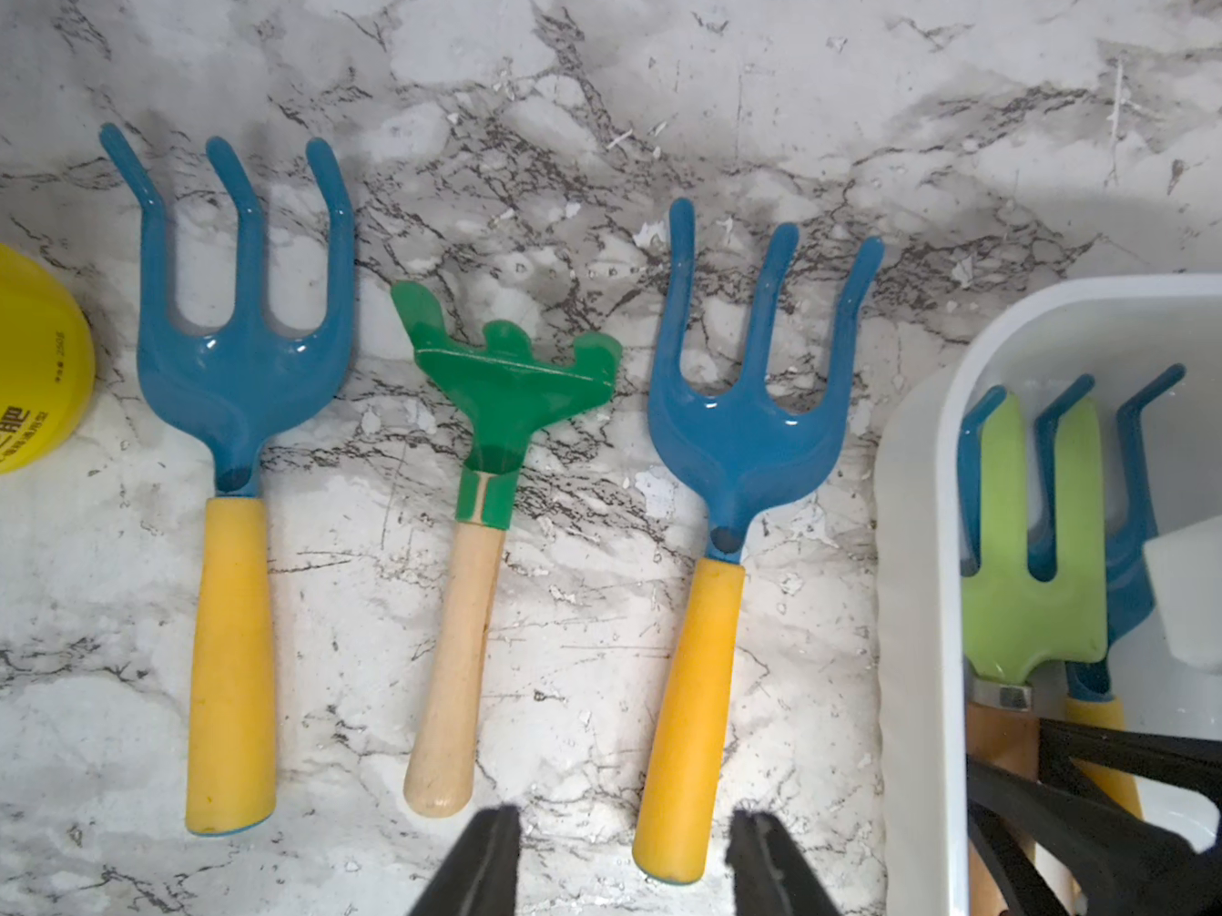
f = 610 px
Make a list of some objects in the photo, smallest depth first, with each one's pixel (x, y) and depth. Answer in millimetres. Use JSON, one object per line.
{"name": "blue garden fork", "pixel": [237, 385], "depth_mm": 211}
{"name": "blue garden fork", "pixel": [747, 455], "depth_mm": 217}

